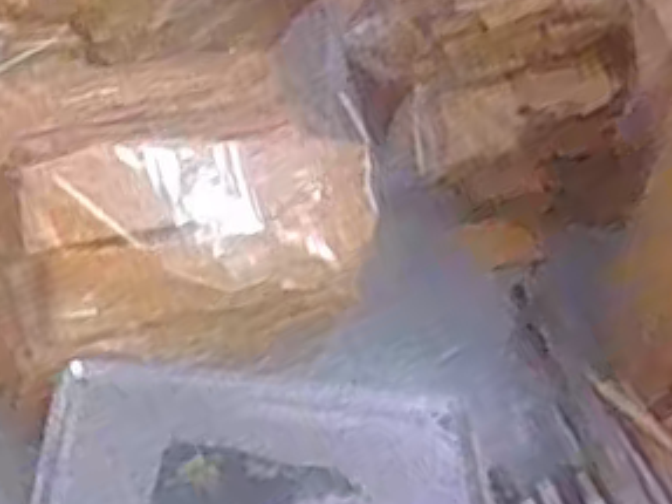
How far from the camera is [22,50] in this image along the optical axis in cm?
131.9

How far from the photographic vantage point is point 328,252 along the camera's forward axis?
1234mm

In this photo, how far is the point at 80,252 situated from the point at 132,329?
0.080m

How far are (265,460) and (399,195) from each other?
0.575 m

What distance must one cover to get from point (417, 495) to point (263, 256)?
0.935 feet

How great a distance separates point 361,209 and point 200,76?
0.693 ft

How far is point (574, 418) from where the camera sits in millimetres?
1293

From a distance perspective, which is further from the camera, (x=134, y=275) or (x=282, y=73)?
(x=282, y=73)

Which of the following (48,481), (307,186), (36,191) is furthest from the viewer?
(307,186)

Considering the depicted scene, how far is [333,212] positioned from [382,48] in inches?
12.17

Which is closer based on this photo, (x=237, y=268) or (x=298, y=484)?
(x=298, y=484)

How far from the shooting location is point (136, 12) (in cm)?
138.9

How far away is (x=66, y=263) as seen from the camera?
109.2cm

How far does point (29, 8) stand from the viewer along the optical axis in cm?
128.0

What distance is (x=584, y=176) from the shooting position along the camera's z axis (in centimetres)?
144.1

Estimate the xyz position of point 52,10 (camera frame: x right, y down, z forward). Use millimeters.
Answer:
(-291, -248, 1325)

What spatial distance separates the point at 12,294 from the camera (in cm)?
111.0

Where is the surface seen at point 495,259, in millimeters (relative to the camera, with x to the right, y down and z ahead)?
(180, 8, 1513)

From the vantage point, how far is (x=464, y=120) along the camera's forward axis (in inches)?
59.13

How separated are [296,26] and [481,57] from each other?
0.248 m

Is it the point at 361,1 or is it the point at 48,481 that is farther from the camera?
the point at 361,1

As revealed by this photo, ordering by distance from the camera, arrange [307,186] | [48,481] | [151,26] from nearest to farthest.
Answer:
1. [48,481]
2. [307,186]
3. [151,26]

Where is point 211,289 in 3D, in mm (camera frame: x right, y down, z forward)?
(-109, 33, 1149)
